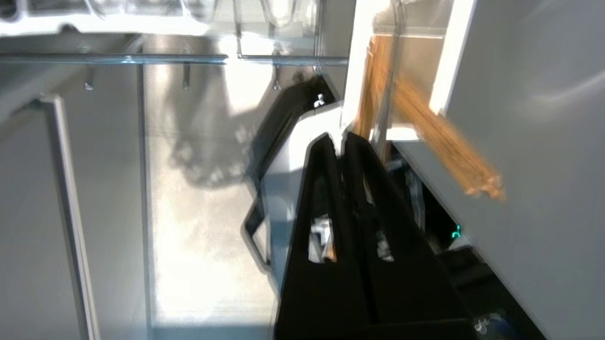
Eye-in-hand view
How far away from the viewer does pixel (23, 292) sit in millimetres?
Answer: 388 mm
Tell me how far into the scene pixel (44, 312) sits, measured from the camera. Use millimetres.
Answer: 429 mm
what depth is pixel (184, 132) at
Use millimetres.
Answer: 905 mm
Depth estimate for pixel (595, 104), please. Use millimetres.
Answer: 194 mm
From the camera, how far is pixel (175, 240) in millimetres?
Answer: 1063 mm
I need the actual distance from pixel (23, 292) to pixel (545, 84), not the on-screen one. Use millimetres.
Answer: 504 mm
